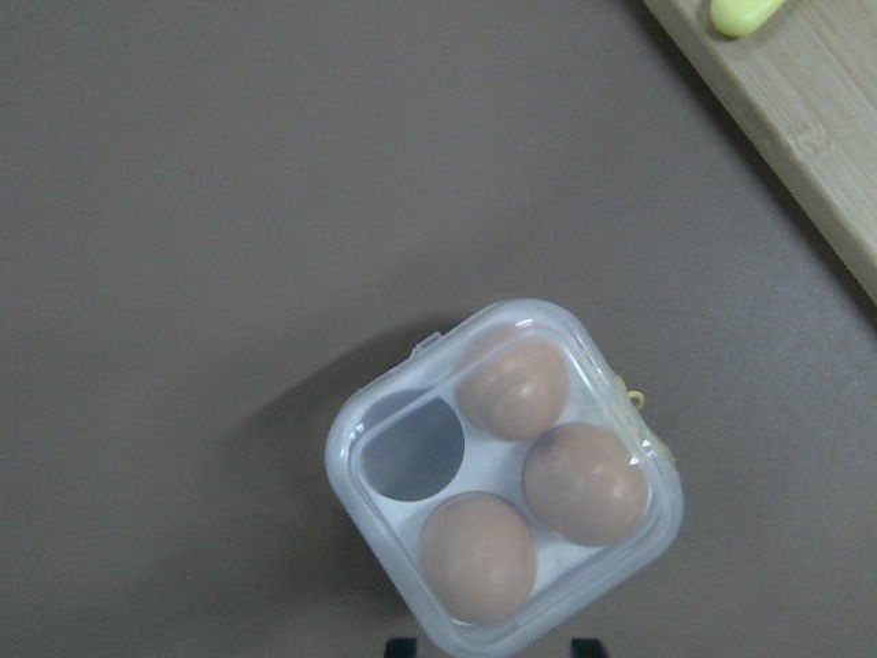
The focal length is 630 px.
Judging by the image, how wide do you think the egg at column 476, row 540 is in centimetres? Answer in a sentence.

The real-world width of the egg at column 476, row 540 is close to 4.0 cm.

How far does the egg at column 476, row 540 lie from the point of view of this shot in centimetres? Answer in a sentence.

The z-distance from the camera to the egg at column 476, row 540 is 21.2 cm.

